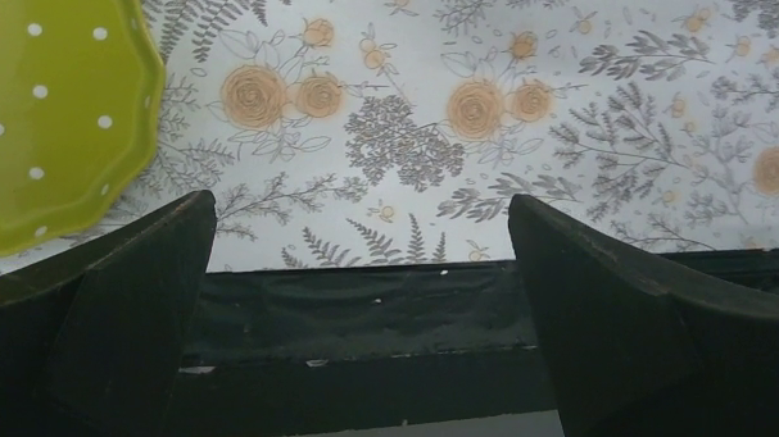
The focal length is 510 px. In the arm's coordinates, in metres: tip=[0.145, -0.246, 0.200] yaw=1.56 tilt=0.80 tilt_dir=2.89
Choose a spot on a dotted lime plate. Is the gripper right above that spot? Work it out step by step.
Dotted lime plate: pixel (63, 64)
Going straight down, the gripper lands at: (296, 143)
Offset right in the image: about -0.133 m
Offset up in the image: about 0.048 m
Image right, in the arm's axes = (cos(yaw), sin(yaw)) = (cos(1.56), sin(1.56)) = (0.011, 1.000)
Image up, in the arm's axes = (-sin(yaw), cos(yaw)) = (-1.000, 0.011)
Move = offset right * image right + offset up * image up = -0.133 * (0.011, 1.000) + 0.048 * (-1.000, 0.011) = (-0.049, -0.132) m
New position = tip + move = (0.145, -0.246) + (-0.049, -0.132) = (0.096, -0.378) m
Length of the move = sqrt((-0.049)^2 + (-0.132)^2) = 0.141 m
Lined up (within 0.02 m)? 0.141 >= 0.02, so no
